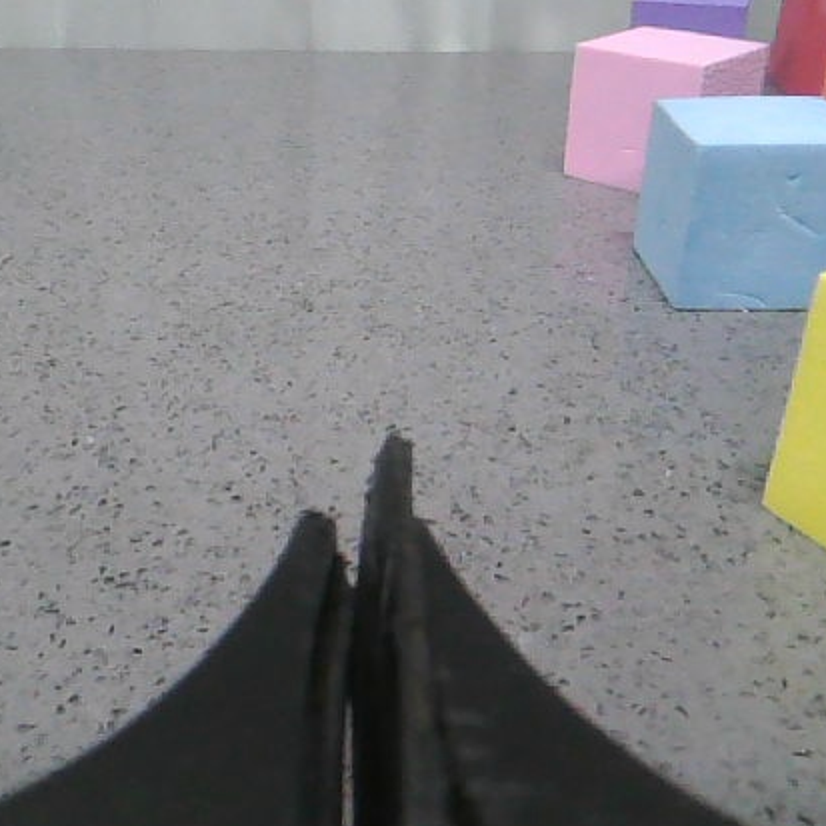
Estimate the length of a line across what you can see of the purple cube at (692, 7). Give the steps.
Physical size ~ 6.0 cm
Opposite edges: (634, 0), (747, 14)
Size in pixels = sqrt((747 - 634)**2 + (14 - 0)**2) = 114 px
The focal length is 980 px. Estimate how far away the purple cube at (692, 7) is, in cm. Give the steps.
Depth = focal length * physical size / size in pixels = 980 * 6.0 / 114 = 51.6 cm
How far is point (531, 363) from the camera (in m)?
0.307
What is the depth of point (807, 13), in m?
0.588
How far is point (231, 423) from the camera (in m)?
0.274
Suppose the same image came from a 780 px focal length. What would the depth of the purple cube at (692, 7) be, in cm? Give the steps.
Depth = focal length * physical size / size in pixels = 780 * 6.0 / 114 = 41.1 cm
